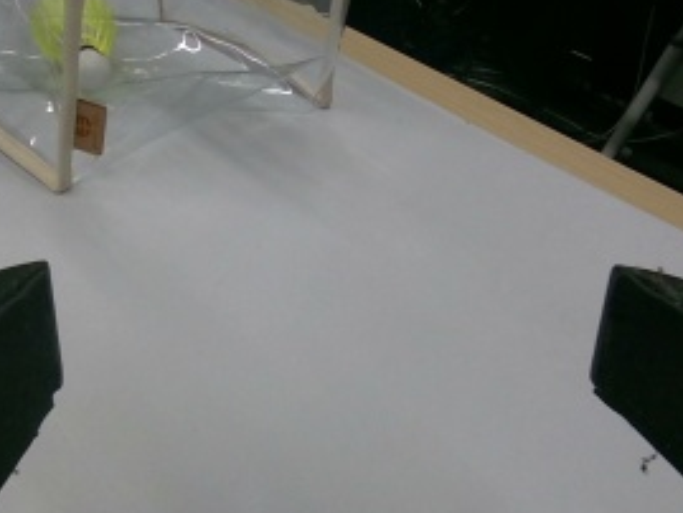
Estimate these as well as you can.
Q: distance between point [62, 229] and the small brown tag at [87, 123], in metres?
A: approx 0.063 metres
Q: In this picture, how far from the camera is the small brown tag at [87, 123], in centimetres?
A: About 30.2 centimetres.
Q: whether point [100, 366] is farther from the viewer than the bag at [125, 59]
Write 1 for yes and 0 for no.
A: 0
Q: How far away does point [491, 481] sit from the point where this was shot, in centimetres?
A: 24.5 centimetres or so.
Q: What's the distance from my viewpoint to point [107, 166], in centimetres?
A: 34.2 centimetres.
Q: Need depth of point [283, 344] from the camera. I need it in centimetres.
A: 27.3 centimetres from the camera.
